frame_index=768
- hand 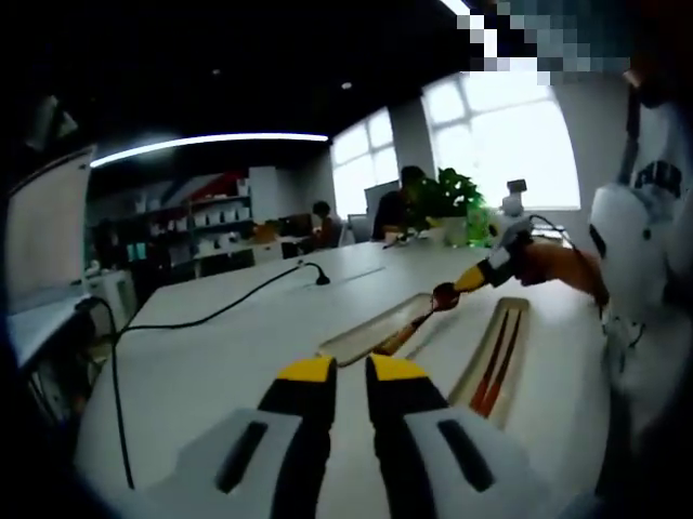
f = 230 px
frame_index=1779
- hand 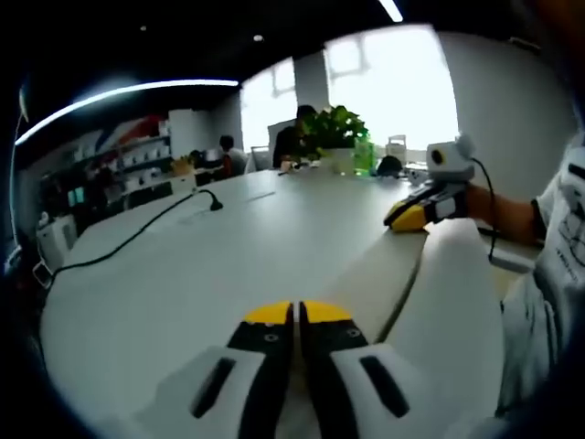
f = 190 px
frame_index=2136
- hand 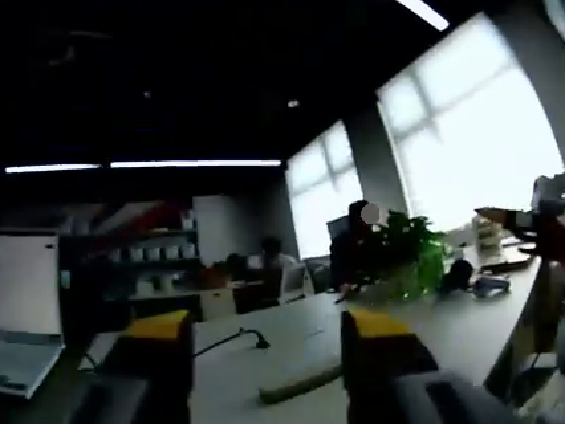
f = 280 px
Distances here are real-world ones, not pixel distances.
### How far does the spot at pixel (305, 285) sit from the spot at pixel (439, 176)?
191 centimeters

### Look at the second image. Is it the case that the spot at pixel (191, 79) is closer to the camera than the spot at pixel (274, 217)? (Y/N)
N

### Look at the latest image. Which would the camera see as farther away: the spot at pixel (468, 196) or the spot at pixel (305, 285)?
The spot at pixel (305, 285)

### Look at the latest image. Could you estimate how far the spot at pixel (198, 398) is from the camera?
43 centimeters

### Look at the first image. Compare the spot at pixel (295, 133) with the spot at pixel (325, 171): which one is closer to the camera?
The spot at pixel (295, 133)

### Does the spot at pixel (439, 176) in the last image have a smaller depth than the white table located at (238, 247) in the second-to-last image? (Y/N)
N

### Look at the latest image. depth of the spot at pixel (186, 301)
442 centimeters

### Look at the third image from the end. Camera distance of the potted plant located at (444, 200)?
96 centimeters

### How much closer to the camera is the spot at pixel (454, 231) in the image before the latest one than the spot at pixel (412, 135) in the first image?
254 centimeters

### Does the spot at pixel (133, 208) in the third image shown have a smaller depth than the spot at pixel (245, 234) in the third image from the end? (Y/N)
N

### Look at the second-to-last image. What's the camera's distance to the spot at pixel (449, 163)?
21 centimeters

